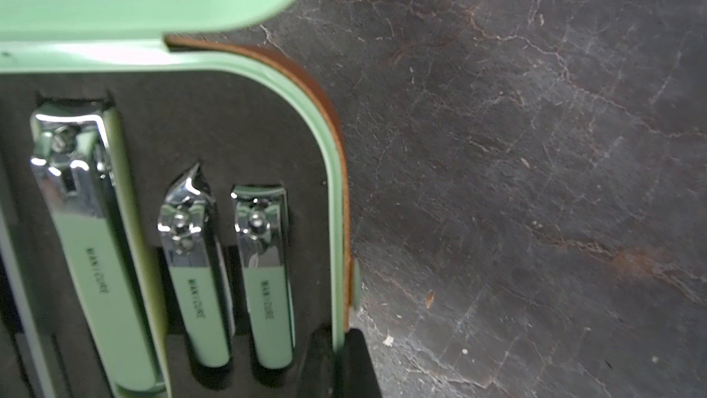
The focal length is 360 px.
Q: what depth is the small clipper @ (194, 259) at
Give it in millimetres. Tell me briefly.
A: The z-distance from the camera to the small clipper @ (194, 259) is 89 millimetres.
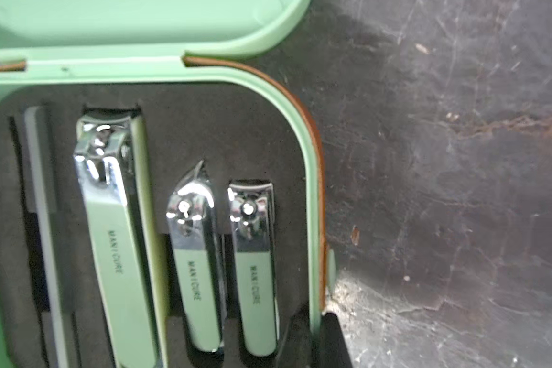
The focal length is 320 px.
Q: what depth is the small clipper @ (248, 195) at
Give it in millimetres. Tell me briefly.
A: The z-distance from the camera to the small clipper @ (248, 195) is 90 millimetres.
